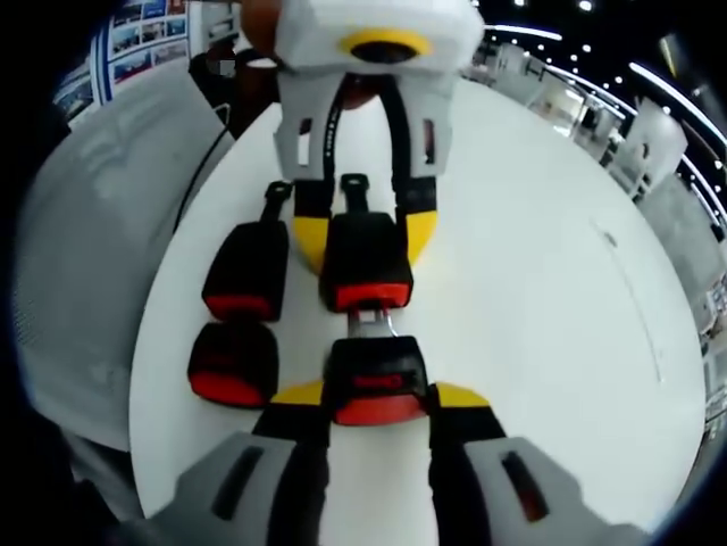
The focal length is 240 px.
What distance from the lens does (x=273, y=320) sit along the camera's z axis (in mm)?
139

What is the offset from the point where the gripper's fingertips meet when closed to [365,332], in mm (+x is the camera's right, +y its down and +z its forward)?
(-7, -30, 15)

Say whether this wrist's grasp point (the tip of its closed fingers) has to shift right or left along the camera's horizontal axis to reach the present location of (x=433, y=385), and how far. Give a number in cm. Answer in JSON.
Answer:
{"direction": "right", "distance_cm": 2.6}

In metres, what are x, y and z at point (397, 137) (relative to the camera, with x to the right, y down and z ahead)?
(0.016, -0.084, 0.124)

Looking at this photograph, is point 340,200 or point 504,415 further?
point 340,200

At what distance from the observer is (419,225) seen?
146 millimetres

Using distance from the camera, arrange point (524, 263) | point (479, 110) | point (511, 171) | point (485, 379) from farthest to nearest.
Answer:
point (479, 110) → point (511, 171) → point (524, 263) → point (485, 379)

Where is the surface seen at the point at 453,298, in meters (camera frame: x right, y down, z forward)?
(0.060, 0.014, 0.167)

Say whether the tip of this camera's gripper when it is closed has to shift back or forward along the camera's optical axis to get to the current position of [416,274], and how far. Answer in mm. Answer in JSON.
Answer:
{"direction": "forward", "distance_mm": 50}

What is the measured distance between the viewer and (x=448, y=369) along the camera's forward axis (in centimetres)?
13.8

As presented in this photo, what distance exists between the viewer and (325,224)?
0.447 feet

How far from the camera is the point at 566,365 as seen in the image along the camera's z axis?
0.452 ft

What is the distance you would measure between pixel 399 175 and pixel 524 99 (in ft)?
4.989

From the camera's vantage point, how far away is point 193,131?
224mm

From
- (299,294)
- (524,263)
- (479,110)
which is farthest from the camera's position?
(479,110)

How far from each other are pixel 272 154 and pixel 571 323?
1.289 feet

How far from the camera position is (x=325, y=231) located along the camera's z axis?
139 mm

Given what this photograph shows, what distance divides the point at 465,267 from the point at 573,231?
21.6 cm

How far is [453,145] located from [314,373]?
1.213ft

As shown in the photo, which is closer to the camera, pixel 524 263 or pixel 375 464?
pixel 375 464

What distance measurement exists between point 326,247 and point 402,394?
9.7 centimetres

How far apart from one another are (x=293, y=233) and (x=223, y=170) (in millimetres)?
179

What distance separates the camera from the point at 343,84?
93mm

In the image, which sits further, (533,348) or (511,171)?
(511,171)

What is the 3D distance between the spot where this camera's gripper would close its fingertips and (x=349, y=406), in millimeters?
29

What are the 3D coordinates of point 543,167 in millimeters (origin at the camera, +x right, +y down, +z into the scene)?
(342, -221, 348)

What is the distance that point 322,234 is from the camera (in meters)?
0.140
